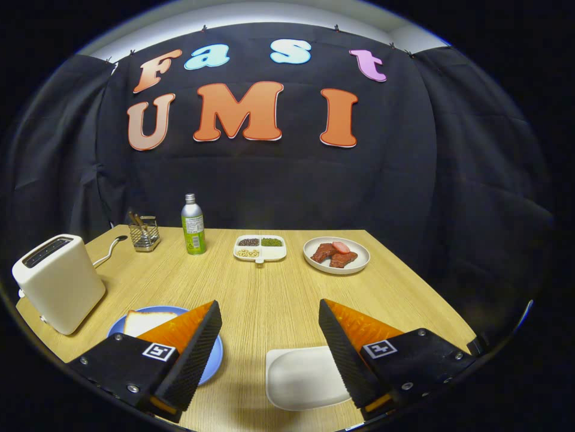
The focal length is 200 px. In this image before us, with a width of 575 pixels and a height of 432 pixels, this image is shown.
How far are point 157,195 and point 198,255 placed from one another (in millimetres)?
512

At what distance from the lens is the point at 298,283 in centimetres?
44.9

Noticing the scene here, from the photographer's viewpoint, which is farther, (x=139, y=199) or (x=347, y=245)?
(x=139, y=199)

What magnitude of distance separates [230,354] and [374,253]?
0.564m

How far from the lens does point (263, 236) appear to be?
67.6cm

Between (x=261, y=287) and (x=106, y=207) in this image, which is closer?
(x=261, y=287)

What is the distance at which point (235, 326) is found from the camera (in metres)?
0.290

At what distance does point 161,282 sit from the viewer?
377 millimetres

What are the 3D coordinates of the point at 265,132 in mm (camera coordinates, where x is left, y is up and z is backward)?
(80, 379, -714)

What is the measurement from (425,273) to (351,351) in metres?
1.029

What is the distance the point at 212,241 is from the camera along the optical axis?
0.646 m

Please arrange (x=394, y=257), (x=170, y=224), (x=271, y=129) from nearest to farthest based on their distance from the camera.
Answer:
(x=394, y=257) → (x=271, y=129) → (x=170, y=224)

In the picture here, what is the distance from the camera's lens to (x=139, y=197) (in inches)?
31.69

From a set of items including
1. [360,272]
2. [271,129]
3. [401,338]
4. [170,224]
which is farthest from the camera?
[170,224]

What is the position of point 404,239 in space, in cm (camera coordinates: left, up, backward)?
(-56.5, -12.1, -81.7)

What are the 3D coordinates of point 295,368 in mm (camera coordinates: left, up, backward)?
(-19, -247, -197)

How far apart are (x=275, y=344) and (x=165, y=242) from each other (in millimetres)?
555

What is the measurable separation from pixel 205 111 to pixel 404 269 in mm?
999

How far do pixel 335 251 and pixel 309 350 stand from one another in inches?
14.11

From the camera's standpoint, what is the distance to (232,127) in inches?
27.54

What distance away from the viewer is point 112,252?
17.76 inches

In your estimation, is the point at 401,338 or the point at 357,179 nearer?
the point at 401,338

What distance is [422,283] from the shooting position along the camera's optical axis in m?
0.427
